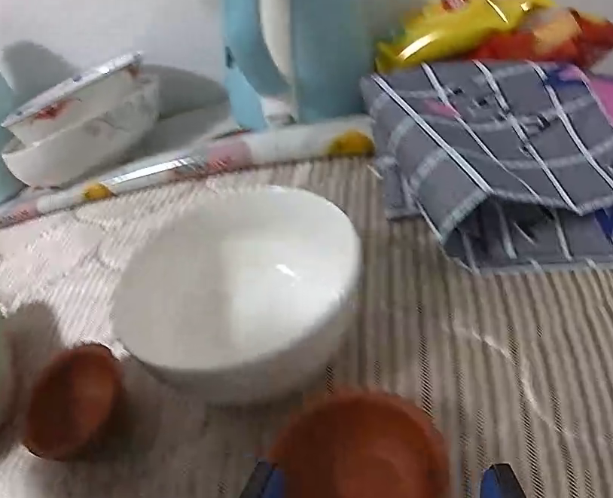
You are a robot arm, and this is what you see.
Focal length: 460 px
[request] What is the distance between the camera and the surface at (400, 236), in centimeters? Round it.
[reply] Close to 30 cm.
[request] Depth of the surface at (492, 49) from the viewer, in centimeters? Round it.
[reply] Close to 38 cm.
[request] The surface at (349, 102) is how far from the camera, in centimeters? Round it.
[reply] 41 cm.
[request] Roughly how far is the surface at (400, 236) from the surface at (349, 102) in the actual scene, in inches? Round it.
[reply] Roughly 7 in in a straight line.
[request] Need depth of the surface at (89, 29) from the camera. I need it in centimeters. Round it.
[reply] The surface at (89, 29) sits about 51 cm away.
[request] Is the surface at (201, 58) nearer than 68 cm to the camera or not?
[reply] yep
